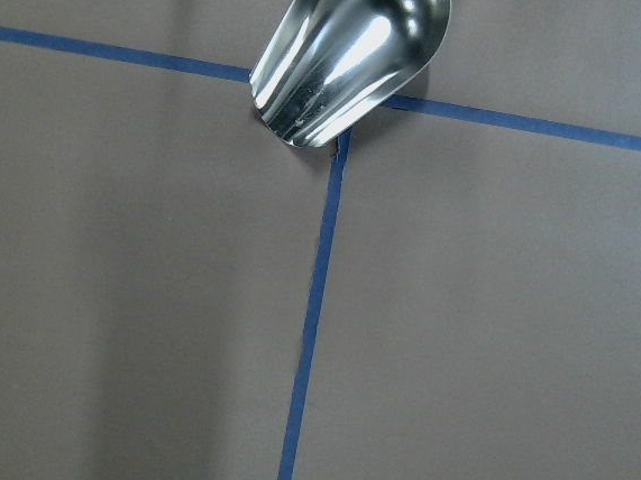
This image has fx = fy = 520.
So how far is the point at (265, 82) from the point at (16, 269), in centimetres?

Roughly 22.2 centimeters

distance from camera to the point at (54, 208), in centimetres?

Roughly 36.7 centimeters

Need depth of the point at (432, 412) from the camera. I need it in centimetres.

Roughly 37.8 centimeters

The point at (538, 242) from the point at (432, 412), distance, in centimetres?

Roughly 14.4 centimeters

